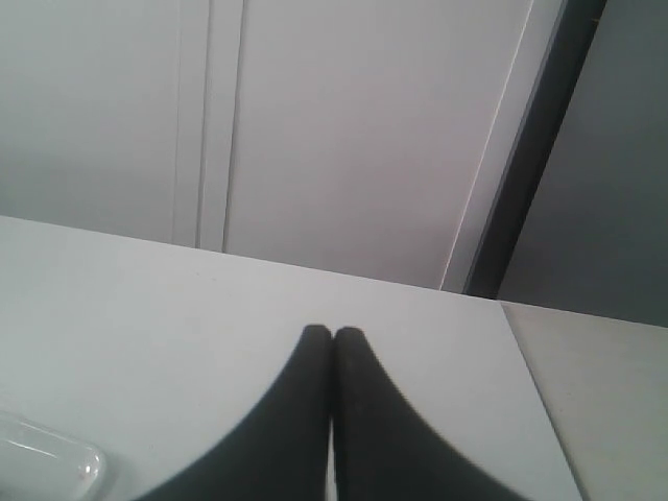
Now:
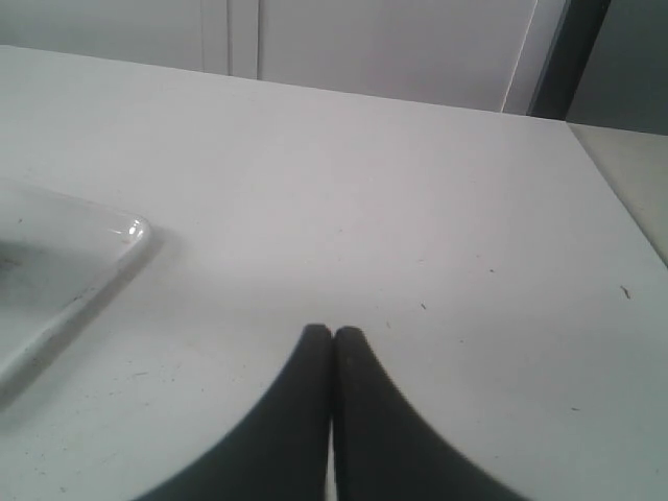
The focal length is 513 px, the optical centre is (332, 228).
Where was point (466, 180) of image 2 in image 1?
[404, 377]
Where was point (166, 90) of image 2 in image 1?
[133, 270]
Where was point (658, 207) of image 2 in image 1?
[573, 403]
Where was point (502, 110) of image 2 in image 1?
[448, 255]
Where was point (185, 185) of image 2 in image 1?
[142, 397]
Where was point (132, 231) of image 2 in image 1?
[88, 464]
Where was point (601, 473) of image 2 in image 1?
out of view
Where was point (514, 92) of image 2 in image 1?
[458, 240]
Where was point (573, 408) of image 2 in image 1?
out of view
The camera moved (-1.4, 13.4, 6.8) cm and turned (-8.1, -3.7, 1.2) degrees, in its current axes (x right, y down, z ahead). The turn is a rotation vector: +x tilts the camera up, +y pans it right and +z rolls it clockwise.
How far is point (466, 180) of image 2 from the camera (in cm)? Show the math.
Match in image 1: (404, 377)
Lens distortion: small
Corrected for the turn = (404, 377) rotated by (8.1, 3.7, -1.2) degrees = (438, 300)
Disparity in y = 300 − 180 = 120 px
Pixels from centre = 300 − 228 = 72 px
Depth = (focal length × move down − pixels from centre × move ahead) / disparity = (513 × 13.4 − 72 × 6.8) / 120 = (6874.2 − 489.6) / 120 = 6384.6 / 120 = 53.2 cm
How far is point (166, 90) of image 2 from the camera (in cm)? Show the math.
Match in image 1: (133, 270)
Lens distortion: small
Corrected for the turn = (133, 270) rotated by (8.1, 3.7, -1.2) degrees = (171, 201)
Disparity in y = 201 − 90 = 111 px
Pixels from centre = 201 − 228 = -27 px
Depth = (focal length × move down − pixels from centre × move ahead) / disparity = (513 × 13.4 − (-27) × 6.8) / 111 = (6874.2 − (-183.6)) / 111 = 7057.8 / 111 = 63.6 cm
